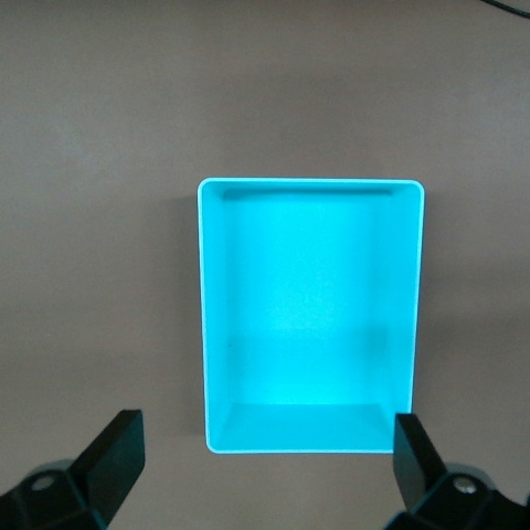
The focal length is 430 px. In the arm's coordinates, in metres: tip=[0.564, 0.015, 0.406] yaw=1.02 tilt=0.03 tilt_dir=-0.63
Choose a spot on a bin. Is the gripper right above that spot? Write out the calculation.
Bin: pixel (311, 320)
Going straight down, the gripper lands at: (290, 267)
Offset right in the picture ~ 0.028 m
Offset up in the picture ~ -0.072 m
Picture right, in the arm's axes = (cos(yaw), sin(yaw)) = (cos(1.02), sin(1.02)) = (0.523, 0.852)
Picture up, in the arm's axes = (-sin(yaw), cos(yaw)) = (-0.852, 0.523)
Move = offset right * picture right + offset up * picture up = 0.028 * (0.523, 0.852) + (-0.072) * (-0.852, 0.523) = (0.076, -0.014) m
New position = tip + move = (0.564, 0.015) + (0.076, -0.014) = (0.640, 0.001) m
Length of the move = sqrt(0.076**2 + (-0.014)**2) = 0.077 m
Lined up (within 0.02 m)? 0.077 >= 0.02, so no
